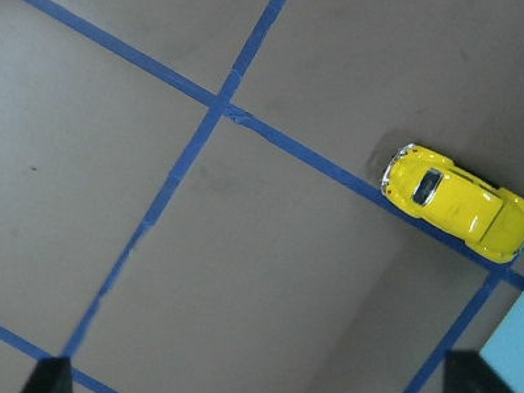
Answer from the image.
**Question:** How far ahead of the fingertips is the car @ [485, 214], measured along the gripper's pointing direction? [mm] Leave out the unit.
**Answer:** 242

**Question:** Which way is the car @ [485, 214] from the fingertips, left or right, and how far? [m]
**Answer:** 0.170 right

